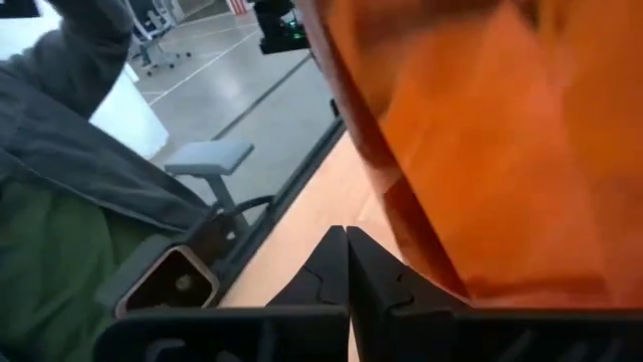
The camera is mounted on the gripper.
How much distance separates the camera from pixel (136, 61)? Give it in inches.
167.3in
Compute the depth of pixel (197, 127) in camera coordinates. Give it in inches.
98.8in
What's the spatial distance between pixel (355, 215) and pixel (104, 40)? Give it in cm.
69.2cm
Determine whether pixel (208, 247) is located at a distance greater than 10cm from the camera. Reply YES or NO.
YES
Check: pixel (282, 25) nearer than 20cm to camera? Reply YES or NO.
NO
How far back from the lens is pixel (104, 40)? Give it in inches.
25.3in
